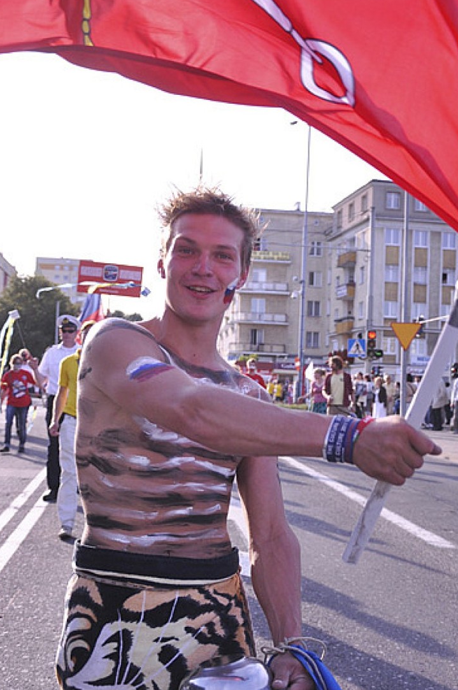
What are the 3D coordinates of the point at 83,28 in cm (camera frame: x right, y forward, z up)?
(-51, 342, 111)

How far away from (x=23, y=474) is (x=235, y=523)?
577cm

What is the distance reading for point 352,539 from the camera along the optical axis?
6.62 ft

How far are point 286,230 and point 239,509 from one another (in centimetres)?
6644

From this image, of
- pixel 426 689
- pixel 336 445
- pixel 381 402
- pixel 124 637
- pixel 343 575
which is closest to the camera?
pixel 336 445

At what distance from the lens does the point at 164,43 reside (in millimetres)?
3364

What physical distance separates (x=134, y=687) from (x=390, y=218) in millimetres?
72978

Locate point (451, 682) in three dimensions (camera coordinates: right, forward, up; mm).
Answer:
(1134, 4898, -1718)

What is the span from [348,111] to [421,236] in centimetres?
7432

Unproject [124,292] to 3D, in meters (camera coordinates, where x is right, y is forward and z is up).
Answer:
(-4.13, 38.36, 2.07)

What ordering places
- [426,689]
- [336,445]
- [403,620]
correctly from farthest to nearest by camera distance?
[403,620], [426,689], [336,445]

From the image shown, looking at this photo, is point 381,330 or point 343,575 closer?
point 343,575

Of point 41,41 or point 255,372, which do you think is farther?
point 255,372

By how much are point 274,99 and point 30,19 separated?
914 mm

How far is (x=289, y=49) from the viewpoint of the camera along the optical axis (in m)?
3.11

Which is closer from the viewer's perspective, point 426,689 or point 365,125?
point 365,125

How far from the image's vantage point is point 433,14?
2.70 meters

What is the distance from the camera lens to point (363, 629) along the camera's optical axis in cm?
586

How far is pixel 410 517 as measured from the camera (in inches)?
424

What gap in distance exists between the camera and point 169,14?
10.9 feet

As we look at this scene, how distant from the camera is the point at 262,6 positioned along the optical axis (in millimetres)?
3103

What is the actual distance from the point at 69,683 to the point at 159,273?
1.04 meters

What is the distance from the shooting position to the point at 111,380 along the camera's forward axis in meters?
2.15
